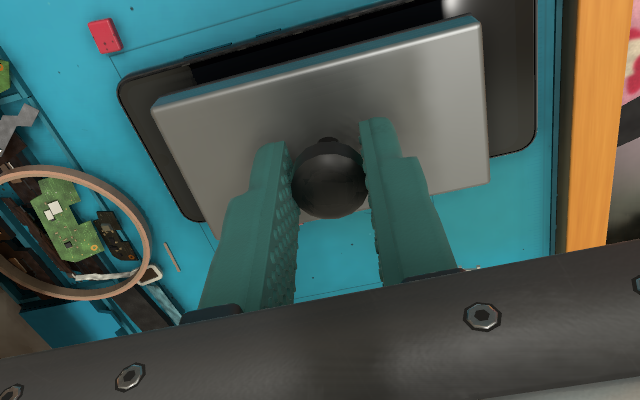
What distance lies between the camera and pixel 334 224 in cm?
22.7

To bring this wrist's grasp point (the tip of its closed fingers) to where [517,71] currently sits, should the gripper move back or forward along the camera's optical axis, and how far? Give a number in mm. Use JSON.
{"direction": "forward", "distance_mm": 22}

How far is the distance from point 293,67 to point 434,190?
69 mm

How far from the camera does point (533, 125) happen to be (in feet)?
0.61

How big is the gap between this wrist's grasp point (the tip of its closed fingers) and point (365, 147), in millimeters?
25

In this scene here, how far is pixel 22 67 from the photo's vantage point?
0.18 metres

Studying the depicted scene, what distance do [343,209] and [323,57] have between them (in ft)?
0.16

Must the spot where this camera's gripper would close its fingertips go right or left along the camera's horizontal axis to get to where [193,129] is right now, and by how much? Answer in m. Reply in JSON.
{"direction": "left", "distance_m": 0.046}

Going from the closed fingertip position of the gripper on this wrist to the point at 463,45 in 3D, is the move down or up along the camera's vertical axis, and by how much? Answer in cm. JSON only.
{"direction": "up", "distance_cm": 3.2}

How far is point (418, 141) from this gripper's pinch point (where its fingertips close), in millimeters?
32

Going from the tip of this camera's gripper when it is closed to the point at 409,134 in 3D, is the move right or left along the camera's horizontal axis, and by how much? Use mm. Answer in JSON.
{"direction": "right", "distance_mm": 28}

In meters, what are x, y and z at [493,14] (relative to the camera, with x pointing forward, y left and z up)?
(0.162, -0.063, 0.067)

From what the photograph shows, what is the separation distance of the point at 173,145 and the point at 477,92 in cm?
10.4

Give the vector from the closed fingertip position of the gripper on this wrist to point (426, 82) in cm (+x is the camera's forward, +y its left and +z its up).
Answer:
(-0.8, -3.1, 2.3)

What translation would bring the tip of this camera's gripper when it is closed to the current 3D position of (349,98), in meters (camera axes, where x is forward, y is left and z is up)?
(-0.005, -0.007, 0.018)

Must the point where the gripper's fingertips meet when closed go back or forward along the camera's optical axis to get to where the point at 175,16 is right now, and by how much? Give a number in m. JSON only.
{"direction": "forward", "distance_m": 0.018}

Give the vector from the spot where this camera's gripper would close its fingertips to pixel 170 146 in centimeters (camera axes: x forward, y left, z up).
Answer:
(0.5, 5.5, 0.4)

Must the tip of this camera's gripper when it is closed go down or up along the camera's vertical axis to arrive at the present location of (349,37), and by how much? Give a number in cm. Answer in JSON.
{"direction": "up", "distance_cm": 4.6}

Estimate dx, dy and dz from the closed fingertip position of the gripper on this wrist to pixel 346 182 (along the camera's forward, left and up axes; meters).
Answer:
(-0.020, -0.005, -0.010)

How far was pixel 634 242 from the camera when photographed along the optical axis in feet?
0.20
